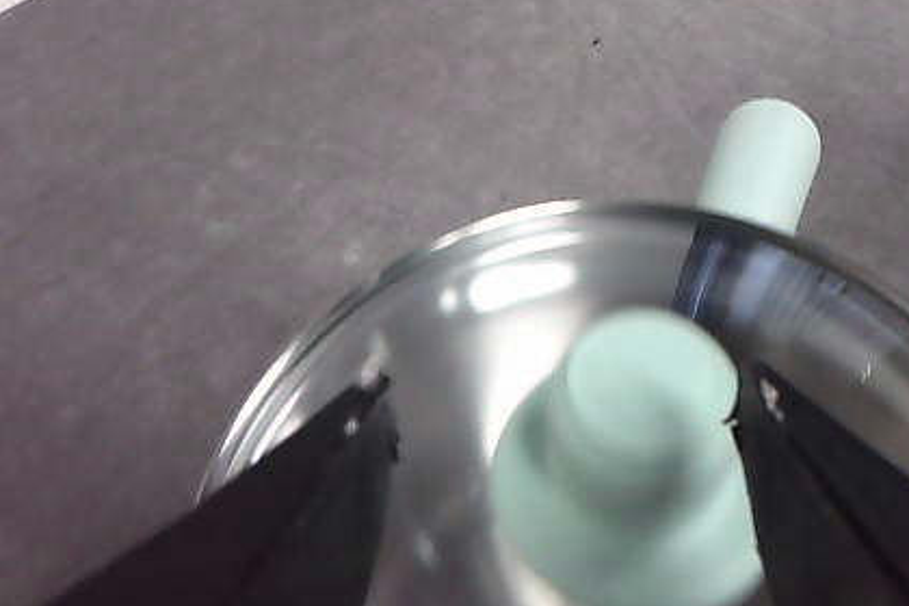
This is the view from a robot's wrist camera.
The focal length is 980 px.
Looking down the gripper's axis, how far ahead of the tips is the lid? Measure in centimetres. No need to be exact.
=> 9 centimeters
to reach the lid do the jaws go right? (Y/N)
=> N
